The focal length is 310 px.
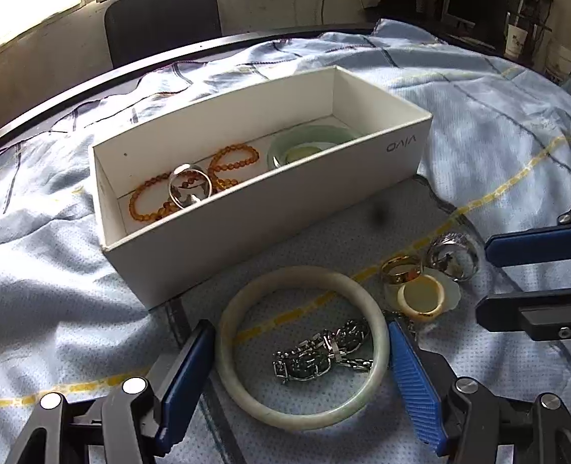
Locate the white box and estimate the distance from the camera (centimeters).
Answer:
(281, 225), 14.9 centimeters

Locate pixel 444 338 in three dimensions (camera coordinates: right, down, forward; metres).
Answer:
(0.072, 0.048, 0.121)

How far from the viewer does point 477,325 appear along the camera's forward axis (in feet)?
0.40

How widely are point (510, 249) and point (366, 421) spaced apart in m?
0.11

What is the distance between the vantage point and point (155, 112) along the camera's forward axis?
28.9 centimetres

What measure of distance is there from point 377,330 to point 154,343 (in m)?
0.09

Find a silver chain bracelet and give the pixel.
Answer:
[321, 354]

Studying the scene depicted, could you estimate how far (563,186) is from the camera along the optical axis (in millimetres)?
183

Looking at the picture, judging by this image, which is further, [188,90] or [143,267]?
[188,90]

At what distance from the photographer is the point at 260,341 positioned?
12.6 cm

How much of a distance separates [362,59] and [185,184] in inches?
11.94

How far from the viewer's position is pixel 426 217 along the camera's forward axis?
169mm

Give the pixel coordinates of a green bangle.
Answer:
(301, 145)

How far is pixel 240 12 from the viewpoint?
1036 mm

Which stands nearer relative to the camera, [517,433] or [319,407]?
[517,433]

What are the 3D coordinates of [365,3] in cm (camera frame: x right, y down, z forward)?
(37.8, -114.9, 120.3)

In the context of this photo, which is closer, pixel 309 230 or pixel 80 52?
pixel 309 230

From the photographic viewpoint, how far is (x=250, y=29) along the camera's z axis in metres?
1.11

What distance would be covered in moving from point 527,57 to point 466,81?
1108 mm

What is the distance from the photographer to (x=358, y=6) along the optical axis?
120.5 centimetres
